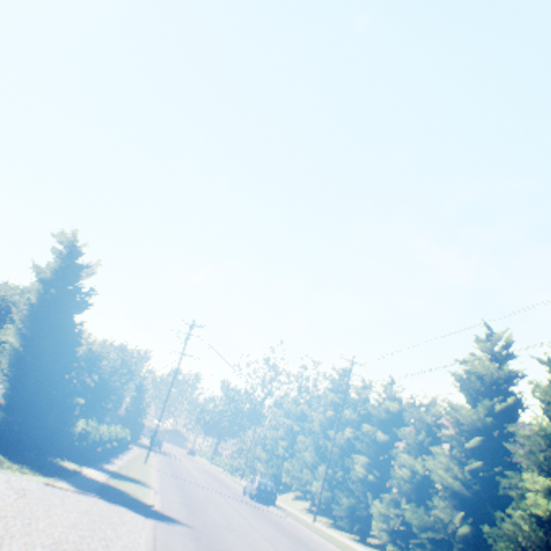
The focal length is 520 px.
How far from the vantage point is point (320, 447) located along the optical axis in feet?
147

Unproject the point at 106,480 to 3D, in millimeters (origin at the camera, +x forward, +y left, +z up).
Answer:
(21202, 7147, -8682)

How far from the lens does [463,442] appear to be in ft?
81.7

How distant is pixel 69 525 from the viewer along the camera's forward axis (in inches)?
438

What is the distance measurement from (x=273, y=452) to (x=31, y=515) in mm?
52071

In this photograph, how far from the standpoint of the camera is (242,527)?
69.0ft

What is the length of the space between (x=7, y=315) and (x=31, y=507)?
19.0m

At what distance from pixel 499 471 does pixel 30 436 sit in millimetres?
19681

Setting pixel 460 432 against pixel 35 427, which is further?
pixel 460 432

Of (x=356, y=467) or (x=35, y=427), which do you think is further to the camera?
(x=356, y=467)

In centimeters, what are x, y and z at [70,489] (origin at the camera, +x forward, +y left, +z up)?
(1592, 653, -687)

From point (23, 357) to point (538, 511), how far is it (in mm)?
20291

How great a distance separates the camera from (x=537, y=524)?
737 inches

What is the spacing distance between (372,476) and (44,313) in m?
22.3

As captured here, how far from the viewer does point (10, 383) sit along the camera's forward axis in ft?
69.9

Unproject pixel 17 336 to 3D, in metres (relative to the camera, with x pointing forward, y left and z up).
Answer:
(21.97, 11.35, -2.75)

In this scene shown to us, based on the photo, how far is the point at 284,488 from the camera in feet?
179

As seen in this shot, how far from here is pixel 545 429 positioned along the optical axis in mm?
19307

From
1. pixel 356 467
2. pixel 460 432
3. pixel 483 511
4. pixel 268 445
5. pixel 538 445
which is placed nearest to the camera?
pixel 538 445

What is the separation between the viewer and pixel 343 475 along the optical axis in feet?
127

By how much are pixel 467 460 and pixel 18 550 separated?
21.4 meters

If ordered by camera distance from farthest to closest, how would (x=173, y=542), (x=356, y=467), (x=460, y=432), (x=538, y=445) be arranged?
1. (x=356, y=467)
2. (x=460, y=432)
3. (x=538, y=445)
4. (x=173, y=542)

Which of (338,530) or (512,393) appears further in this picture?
(338,530)
